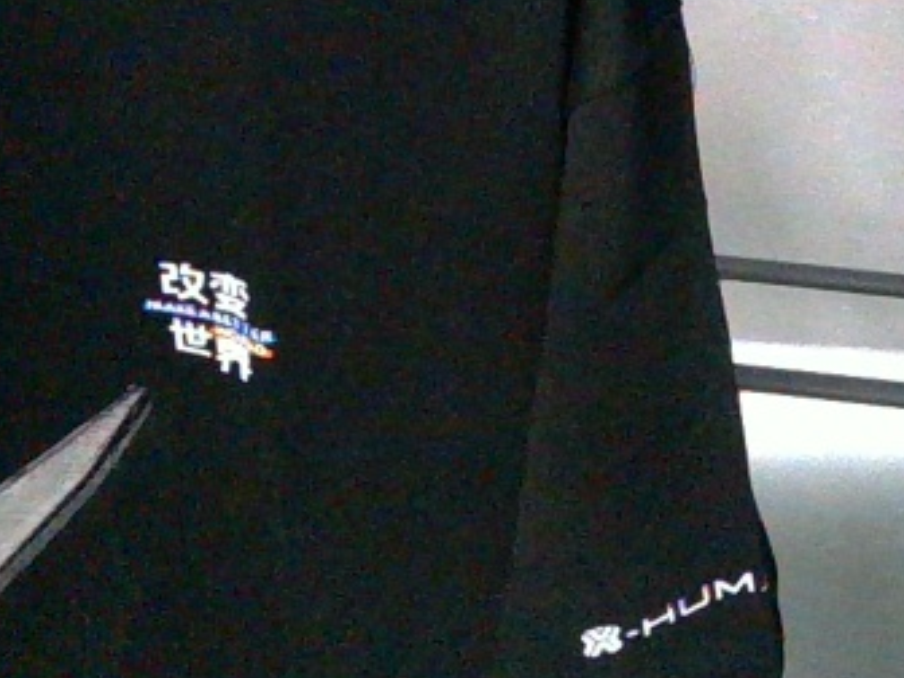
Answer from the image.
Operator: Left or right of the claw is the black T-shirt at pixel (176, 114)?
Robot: left
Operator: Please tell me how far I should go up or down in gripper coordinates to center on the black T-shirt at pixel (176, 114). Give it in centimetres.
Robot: 5.6 cm down
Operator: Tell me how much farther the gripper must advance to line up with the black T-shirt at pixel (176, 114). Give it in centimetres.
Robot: 20.3 cm
